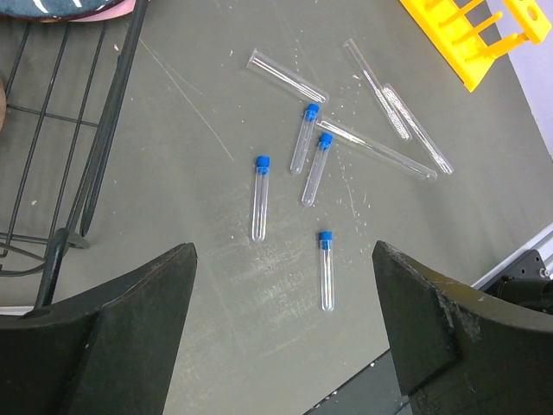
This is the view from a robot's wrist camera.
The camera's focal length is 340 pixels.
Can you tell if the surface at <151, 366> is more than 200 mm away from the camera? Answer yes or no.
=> no
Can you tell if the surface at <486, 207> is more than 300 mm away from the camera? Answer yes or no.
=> yes
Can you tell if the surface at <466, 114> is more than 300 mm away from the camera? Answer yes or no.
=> yes
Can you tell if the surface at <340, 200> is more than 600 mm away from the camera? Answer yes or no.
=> no
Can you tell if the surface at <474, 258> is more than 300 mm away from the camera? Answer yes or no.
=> yes
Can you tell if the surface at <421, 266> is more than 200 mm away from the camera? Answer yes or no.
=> no
